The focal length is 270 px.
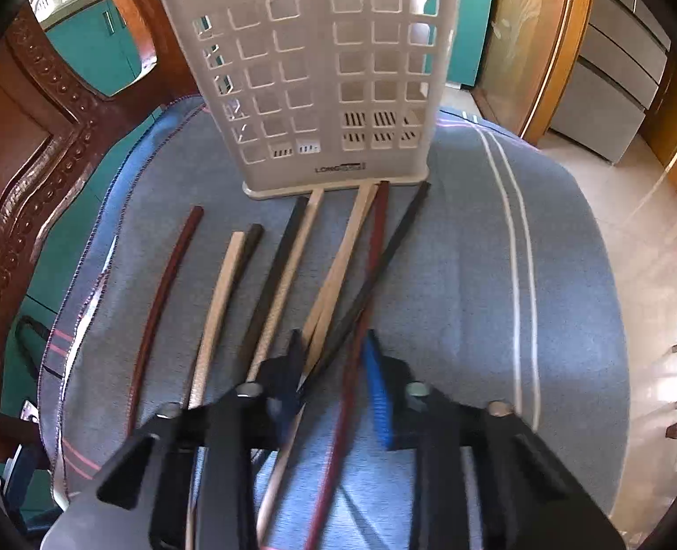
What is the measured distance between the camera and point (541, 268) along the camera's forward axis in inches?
5.65

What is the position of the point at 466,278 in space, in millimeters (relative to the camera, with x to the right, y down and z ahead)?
(75, 2, 148)

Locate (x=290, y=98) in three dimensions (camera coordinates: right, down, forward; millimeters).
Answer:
(-27, -99, 128)

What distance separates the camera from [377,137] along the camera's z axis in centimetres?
15.7

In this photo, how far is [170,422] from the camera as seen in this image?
0.203 feet

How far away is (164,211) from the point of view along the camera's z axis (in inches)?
7.03

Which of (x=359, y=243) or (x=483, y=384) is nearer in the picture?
(x=483, y=384)

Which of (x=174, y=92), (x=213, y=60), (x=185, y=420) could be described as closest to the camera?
(x=185, y=420)

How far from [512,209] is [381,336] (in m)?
0.133

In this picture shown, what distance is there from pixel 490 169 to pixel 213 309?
0.222m

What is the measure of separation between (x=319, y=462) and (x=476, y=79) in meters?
1.638

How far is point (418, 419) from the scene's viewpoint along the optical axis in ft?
0.223

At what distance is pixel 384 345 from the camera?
0.134m

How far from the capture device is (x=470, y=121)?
224 mm

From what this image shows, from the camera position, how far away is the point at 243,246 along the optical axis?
0.163 m

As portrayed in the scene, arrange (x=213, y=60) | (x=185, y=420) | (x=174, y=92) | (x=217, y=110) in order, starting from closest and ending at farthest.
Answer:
(x=185, y=420), (x=213, y=60), (x=217, y=110), (x=174, y=92)

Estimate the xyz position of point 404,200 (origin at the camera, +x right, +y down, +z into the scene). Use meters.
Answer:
(0.045, -0.050, 0.177)

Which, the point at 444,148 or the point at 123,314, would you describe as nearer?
the point at 123,314

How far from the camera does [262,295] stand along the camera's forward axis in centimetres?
14.9

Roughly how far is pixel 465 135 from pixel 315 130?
0.144 metres

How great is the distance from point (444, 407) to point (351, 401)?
0.061 m
